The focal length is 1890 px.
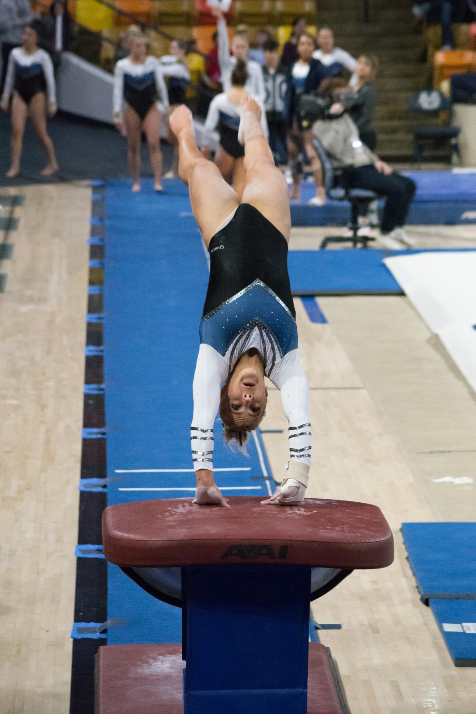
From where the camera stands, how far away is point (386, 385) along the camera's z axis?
1105cm

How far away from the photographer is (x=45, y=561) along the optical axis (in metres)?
7.38

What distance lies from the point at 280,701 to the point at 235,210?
2.49 metres

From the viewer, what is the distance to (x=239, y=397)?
19.5 feet

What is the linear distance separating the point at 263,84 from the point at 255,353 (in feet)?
47.7

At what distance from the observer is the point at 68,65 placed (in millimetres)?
27797

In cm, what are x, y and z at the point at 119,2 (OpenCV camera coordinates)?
(-177, -531, 2836)

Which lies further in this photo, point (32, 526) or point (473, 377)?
point (473, 377)

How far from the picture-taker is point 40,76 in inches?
804

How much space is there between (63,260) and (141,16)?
510 inches

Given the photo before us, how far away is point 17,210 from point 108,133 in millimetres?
8706

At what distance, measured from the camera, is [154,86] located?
61.5 ft

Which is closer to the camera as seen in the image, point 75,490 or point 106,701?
point 106,701

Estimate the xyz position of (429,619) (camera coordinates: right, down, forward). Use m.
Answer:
(0.69, 0.94, 6.82)

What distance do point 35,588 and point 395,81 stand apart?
2175 centimetres

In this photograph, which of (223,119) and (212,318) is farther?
(223,119)

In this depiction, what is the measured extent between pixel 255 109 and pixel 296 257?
758 cm

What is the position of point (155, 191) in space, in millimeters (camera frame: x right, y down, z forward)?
(-926, -1847, 21203)

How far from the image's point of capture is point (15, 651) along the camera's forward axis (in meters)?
6.38

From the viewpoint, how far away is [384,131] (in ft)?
89.6

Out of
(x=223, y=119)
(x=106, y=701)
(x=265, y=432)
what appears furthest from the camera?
(x=223, y=119)

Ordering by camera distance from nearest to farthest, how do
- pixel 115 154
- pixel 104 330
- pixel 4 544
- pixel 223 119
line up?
pixel 4 544
pixel 104 330
pixel 223 119
pixel 115 154

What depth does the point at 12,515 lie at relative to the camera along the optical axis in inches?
316
